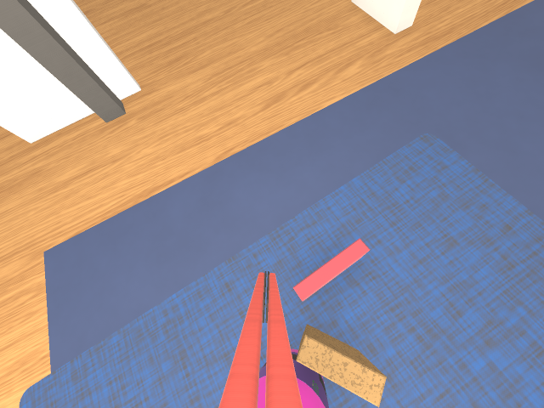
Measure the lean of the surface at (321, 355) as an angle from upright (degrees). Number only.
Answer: 90
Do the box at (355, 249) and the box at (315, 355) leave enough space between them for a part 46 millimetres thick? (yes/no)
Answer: no
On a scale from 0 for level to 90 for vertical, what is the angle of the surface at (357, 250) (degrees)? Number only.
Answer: 0
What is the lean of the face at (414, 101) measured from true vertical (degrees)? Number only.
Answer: 90
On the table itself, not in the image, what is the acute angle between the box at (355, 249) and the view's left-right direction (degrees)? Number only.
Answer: 34
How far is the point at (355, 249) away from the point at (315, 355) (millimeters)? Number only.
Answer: 100
